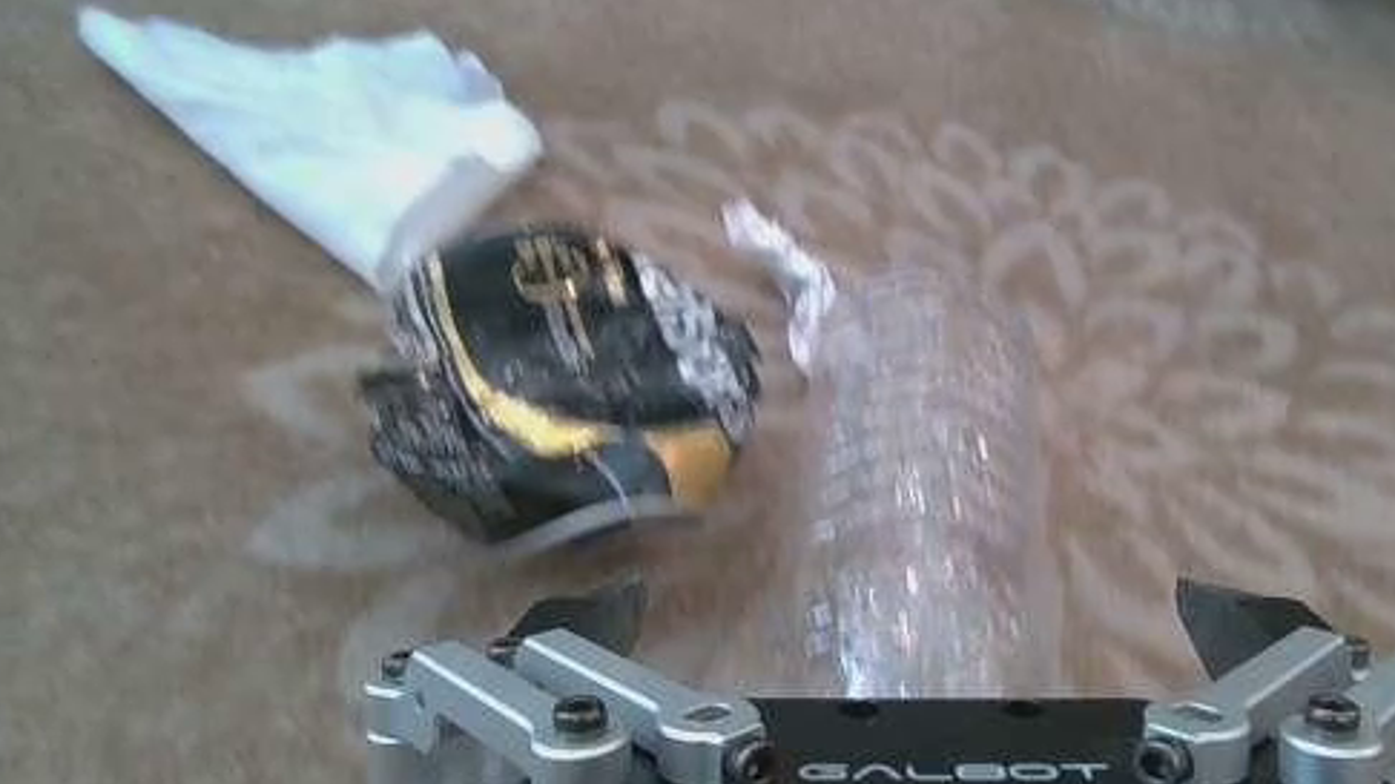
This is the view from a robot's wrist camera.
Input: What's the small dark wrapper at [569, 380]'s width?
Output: 3.7 inches
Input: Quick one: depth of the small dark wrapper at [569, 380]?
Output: 10.5 inches
